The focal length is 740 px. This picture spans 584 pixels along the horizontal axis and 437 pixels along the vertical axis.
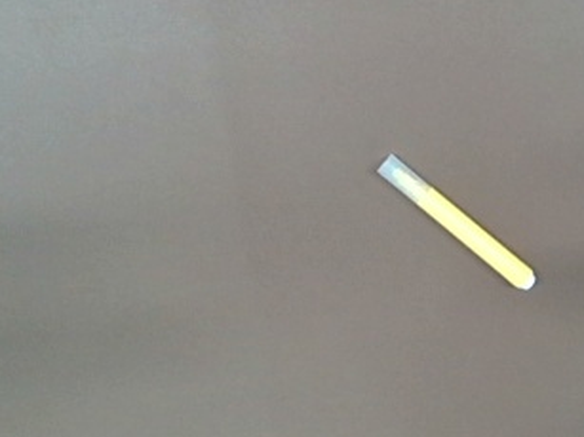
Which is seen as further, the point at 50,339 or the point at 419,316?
the point at 50,339

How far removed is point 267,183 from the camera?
512mm

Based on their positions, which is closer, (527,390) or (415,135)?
(415,135)

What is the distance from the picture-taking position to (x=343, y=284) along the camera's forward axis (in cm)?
52.2

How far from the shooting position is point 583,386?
1.688 ft

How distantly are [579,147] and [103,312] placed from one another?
1.168 feet

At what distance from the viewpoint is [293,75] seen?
490 mm

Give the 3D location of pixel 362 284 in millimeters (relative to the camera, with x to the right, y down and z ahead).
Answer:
(50, 46, 520)

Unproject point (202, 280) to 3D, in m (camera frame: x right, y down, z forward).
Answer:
(-0.062, 0.044, 0.537)

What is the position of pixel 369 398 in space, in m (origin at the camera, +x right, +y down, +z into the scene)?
(0.058, 0.132, 0.542)

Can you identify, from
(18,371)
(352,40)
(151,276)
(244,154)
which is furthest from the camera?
(18,371)

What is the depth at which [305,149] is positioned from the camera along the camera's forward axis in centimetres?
50.2

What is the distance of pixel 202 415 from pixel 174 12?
29.2 centimetres

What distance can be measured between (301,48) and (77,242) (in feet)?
0.694

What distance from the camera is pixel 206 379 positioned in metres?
0.557

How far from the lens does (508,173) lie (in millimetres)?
484

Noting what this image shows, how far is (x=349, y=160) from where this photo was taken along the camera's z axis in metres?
0.499

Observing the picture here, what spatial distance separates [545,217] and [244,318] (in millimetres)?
224

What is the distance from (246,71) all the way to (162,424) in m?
0.272

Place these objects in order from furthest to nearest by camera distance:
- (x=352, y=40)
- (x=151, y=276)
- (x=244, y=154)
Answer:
(x=151, y=276)
(x=244, y=154)
(x=352, y=40)

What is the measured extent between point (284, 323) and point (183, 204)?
0.111m

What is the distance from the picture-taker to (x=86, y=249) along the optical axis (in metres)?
0.545
